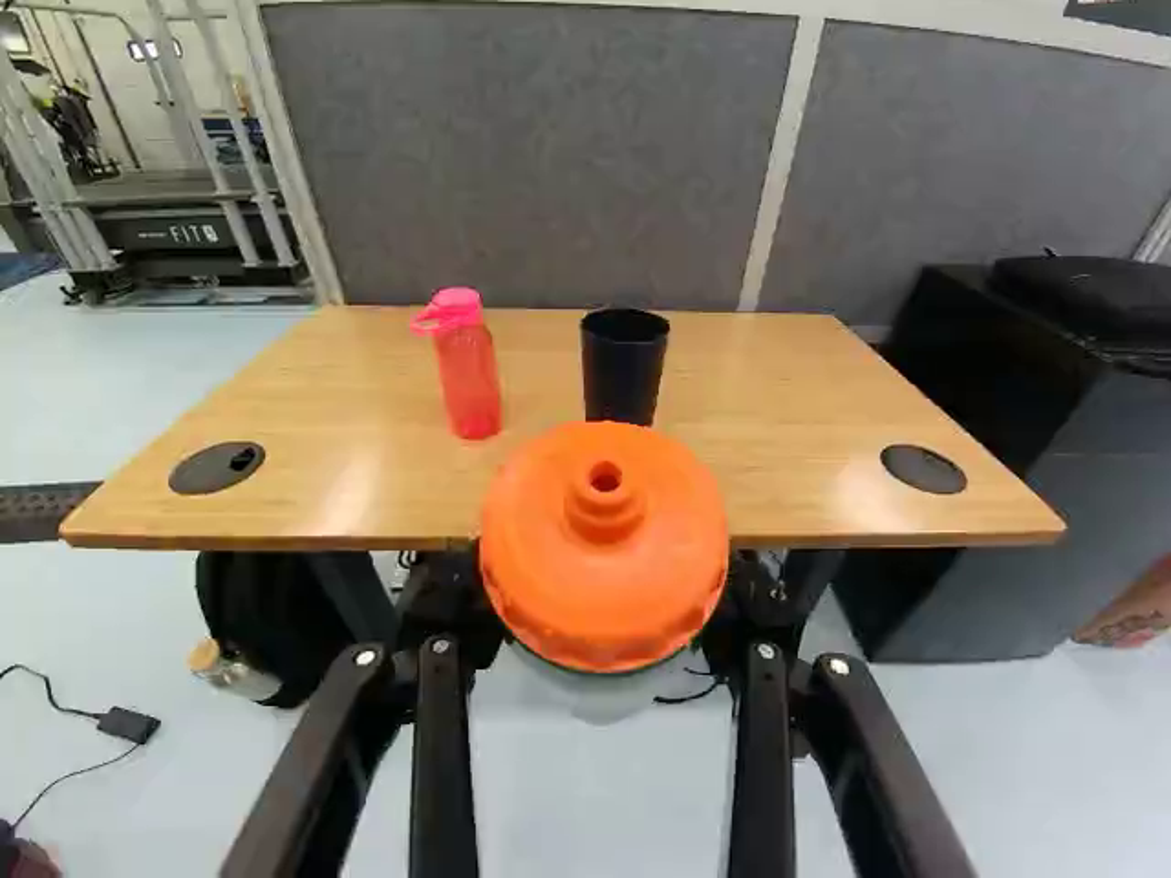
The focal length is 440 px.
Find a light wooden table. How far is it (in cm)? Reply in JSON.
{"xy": [348, 430], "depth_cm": 56.4}
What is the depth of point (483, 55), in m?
0.68
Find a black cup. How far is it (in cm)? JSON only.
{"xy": [624, 374], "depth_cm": 42.2}
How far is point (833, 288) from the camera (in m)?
0.93
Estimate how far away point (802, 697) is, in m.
0.12
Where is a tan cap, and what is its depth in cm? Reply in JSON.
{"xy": [205, 655], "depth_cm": 76.7}
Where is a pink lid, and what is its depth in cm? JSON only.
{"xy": [454, 306], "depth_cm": 46.0}
